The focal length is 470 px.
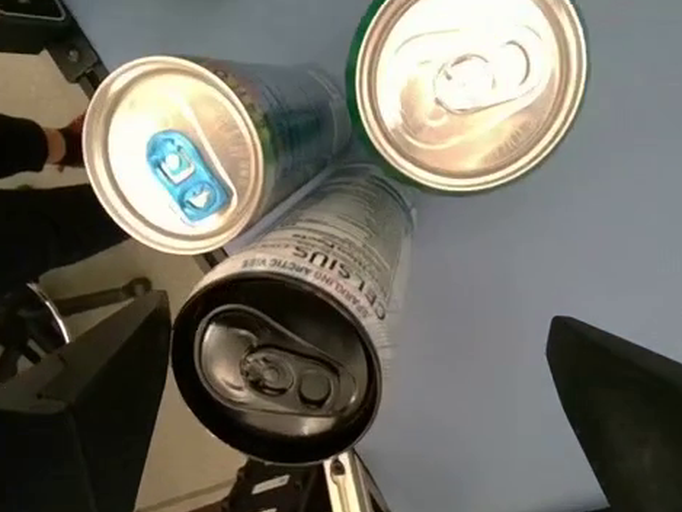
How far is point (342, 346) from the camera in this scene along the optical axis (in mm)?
94

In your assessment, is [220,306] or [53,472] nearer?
[53,472]

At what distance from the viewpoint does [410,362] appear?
27.3 centimetres

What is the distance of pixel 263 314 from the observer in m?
0.094

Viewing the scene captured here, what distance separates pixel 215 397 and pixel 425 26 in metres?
0.091

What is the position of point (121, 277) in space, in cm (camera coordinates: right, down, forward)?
(-57.0, 5.5, 121.1)

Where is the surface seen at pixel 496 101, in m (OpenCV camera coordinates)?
(0.033, -0.033, 0.100)

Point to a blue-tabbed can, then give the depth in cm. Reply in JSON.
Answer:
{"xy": [170, 153], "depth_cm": 10.5}

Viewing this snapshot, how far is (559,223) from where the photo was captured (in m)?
0.235

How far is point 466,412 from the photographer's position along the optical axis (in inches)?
10.83

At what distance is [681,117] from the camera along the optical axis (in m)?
0.210

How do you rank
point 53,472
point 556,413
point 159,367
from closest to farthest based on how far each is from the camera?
point 53,472
point 159,367
point 556,413

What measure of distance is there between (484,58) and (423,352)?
0.647 feet

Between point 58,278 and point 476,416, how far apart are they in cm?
128.2

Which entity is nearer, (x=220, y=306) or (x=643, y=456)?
(x=643, y=456)

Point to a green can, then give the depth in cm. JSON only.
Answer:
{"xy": [470, 80], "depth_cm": 10.0}

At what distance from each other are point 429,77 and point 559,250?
0.169 m

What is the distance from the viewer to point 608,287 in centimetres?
23.9

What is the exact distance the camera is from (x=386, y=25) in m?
0.100

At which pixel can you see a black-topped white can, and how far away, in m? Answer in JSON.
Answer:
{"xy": [281, 362], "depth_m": 0.096}
